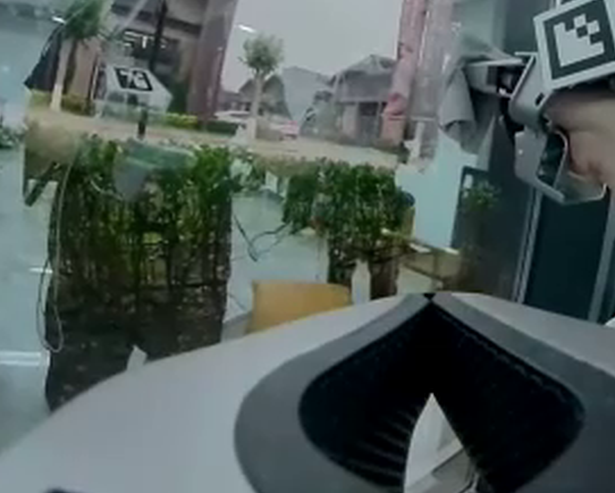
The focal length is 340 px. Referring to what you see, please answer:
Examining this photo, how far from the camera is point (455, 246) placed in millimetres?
594

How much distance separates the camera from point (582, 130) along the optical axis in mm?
196

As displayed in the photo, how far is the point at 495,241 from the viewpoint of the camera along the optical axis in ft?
1.954

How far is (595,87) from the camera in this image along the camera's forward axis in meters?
0.178

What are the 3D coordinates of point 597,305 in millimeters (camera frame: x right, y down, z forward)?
(485, 142, 480)

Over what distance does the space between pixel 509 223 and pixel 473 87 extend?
0.356 metres

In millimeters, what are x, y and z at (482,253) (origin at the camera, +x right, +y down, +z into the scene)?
(328, 28, 615)

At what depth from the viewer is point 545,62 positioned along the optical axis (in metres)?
0.188

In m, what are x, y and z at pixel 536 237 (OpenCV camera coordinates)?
(0.401, 0.006, 0.533)

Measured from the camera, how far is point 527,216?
0.537 metres

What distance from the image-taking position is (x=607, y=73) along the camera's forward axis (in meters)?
0.151

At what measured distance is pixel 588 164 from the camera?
0.666ft

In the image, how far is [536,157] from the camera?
23.6 centimetres
